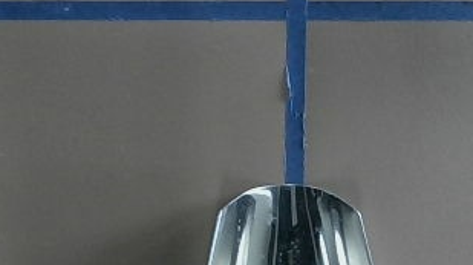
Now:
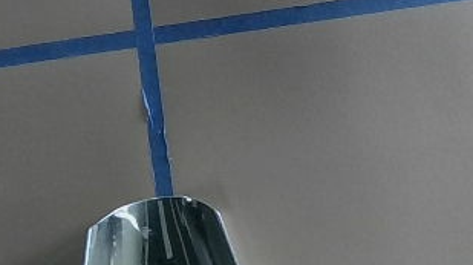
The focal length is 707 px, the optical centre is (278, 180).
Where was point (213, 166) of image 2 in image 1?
[350, 159]
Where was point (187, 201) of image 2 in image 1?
[323, 193]
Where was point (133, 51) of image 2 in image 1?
[282, 23]
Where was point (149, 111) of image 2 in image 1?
[290, 90]
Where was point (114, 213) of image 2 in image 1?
[243, 195]
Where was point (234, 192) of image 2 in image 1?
[369, 190]
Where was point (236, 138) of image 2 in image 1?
[379, 133]
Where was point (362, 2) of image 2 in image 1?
out of view
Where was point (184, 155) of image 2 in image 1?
[321, 143]
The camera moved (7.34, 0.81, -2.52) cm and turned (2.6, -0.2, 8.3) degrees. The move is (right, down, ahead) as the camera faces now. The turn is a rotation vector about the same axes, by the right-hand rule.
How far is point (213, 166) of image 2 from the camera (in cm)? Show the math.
In image 1: (350, 159)
Lens distortion: small
Corrected for the turn = (350, 159) rotated by (-2.6, 0.2, -8.3) degrees = (351, 181)
Parallax in x = 351 - 213 = 138 px
Pixels from centre = 351 - 278 = 73 px
Depth = (focal length × move right - pixels from centre × move ahead) / parallax = (707 × 7.34 - 73 × (-2.52)) / 138 = (5189.38 - (-183.96)) / 138 = 5373.34 / 138 = 38.9 cm
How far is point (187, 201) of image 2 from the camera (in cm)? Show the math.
In image 1: (323, 193)
Lens distortion: small
Corrected for the turn = (323, 193) rotated by (-2.6, 0.2, -8.3) degrees = (329, 218)
Parallax in x = 329 - 187 = 142 px
Pixels from centre = 329 - 278 = 51 px
Depth = (focal length × move right - pixels from centre × move ahead) / parallax = (707 × 7.34 - 51 × (-2.52)) / 142 = (5189.38 - (-128.52)) / 142 = 5317.9 / 142 = 37.4 cm
